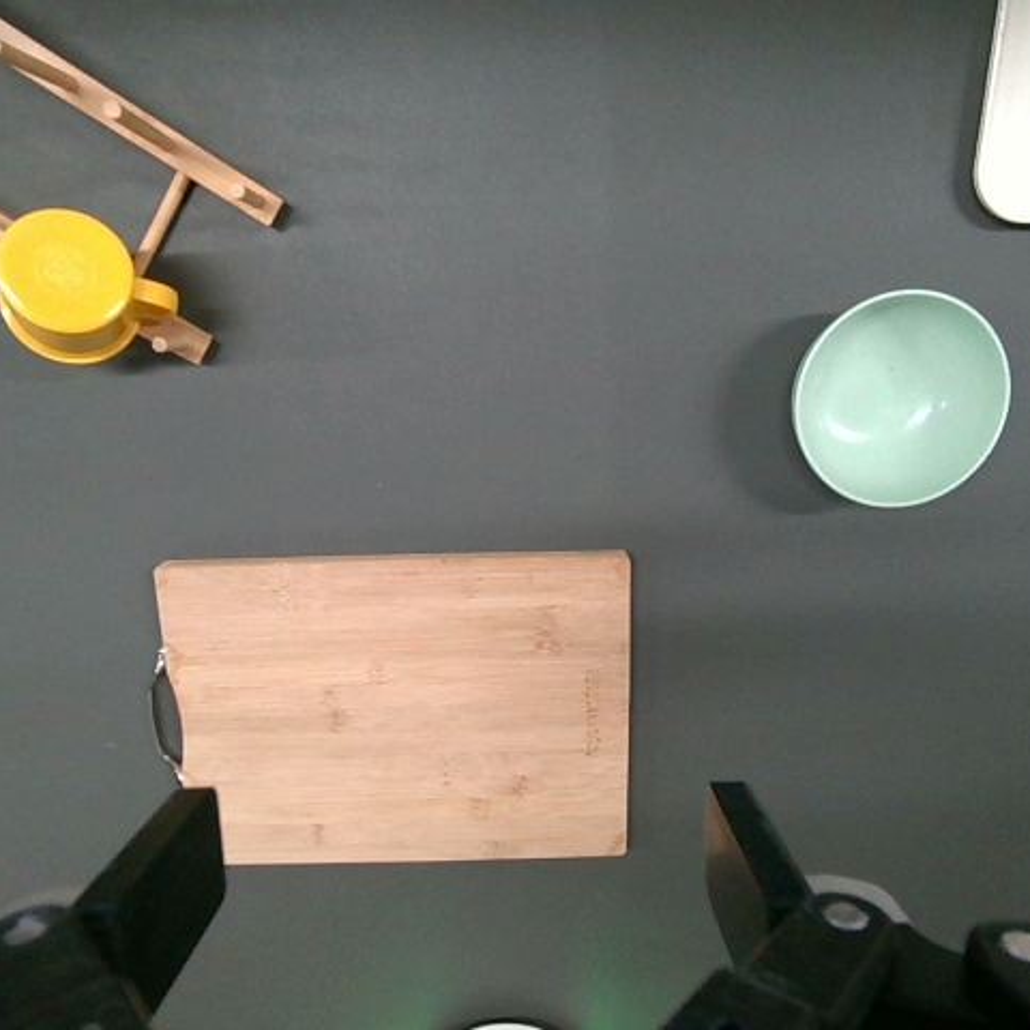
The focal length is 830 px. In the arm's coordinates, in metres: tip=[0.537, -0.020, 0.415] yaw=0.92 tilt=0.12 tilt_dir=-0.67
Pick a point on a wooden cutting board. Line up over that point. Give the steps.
Wooden cutting board: pixel (395, 707)
Where the gripper would land: (505, 485)
Offset right in the image: about -0.081 m
Offset up in the image: about -0.159 m
Image right, in the arm's axes = (cos(yaw), sin(yaw)) = (cos(0.92), sin(0.92)) = (0.606, 0.796)
Image up, in the arm's axes = (-sin(yaw), cos(yaw)) = (-0.796, 0.606)
Move = offset right * image right + offset up * image up = -0.081 * (0.606, 0.796) + (-0.159) * (-0.796, 0.606) = (0.077, -0.161) m
Goal = tip + move = (0.537, -0.020) + (0.077, -0.161) = (0.614, -0.181) m
Distance to move = sqrt(0.077^2 + (-0.161)^2) = 0.178 m
Lined up already (within 0.02 m)? 0.178 >= 0.02, so no
